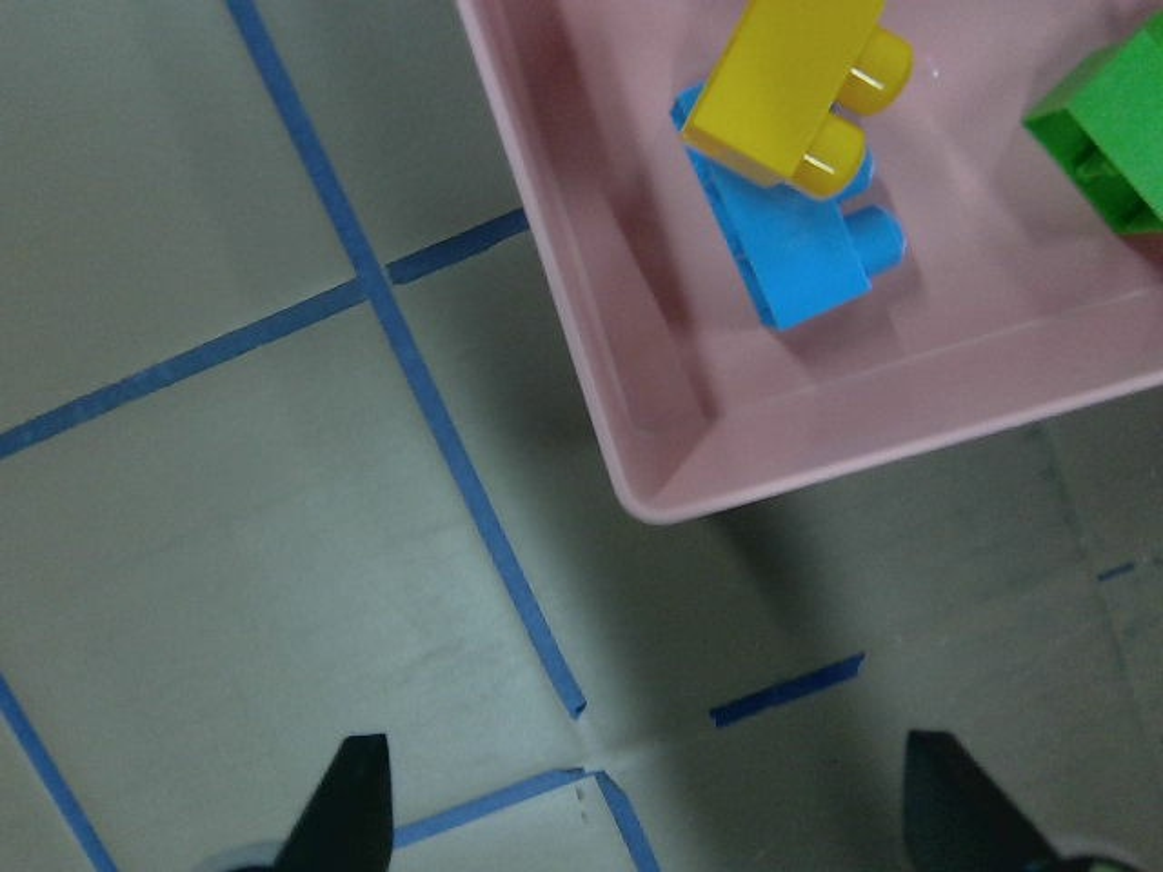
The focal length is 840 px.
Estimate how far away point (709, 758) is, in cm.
41.6
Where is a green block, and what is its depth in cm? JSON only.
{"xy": [1100, 122], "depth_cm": 30.5}
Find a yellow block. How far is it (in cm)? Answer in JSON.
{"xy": [802, 55], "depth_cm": 28.2}
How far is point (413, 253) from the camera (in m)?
0.367
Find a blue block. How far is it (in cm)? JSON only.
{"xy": [805, 255], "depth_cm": 32.8}
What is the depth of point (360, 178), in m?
0.364
